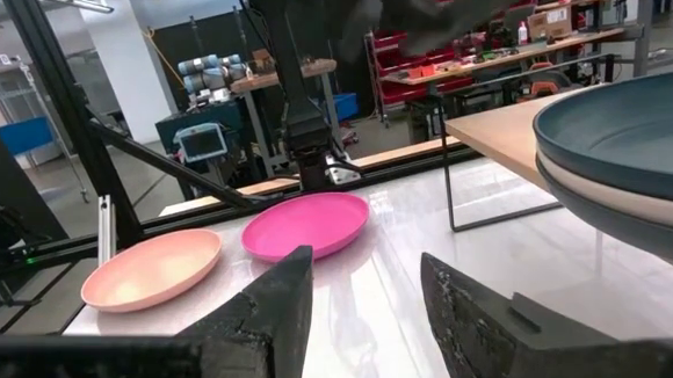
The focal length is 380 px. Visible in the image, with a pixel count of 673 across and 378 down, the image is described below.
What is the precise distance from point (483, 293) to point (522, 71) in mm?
3279

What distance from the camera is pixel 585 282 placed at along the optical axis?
1.211 ft

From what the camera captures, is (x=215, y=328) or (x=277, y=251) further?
(x=277, y=251)

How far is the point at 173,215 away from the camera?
2.423 feet

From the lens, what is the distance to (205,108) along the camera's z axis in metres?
2.51

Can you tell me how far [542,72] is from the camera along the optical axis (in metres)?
2.74

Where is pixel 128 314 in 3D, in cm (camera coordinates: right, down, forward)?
(-26.8, 16.2, 46.8)

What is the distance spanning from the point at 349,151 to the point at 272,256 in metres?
3.18

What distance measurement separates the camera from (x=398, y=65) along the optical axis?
12.202ft

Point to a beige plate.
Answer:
(602, 198)

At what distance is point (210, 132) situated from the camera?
2470 mm

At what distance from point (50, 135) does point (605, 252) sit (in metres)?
4.56

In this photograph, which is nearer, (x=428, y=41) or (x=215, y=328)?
(x=215, y=328)

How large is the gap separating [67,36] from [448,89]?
428.7 centimetres

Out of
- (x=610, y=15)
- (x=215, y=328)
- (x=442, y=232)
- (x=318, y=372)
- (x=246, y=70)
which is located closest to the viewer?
(x=215, y=328)

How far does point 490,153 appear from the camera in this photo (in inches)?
13.27

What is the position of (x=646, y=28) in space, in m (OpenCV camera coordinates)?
(2.372, -1.230, 2.941)

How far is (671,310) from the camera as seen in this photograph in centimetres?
32.1
